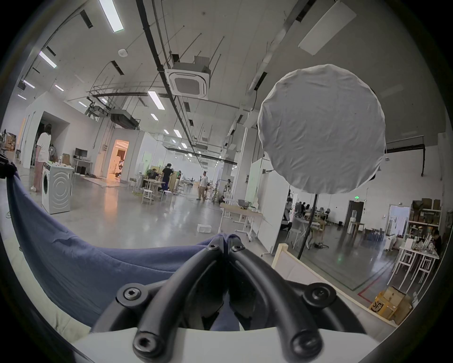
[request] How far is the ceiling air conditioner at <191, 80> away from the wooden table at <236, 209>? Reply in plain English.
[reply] I'd say 314.0 cm.
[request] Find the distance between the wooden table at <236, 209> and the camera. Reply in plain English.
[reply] The camera is 309.9 cm from the wooden table at <236, 209>.
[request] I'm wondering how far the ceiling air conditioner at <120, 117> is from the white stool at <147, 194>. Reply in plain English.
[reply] About 400.6 cm, straight-line.
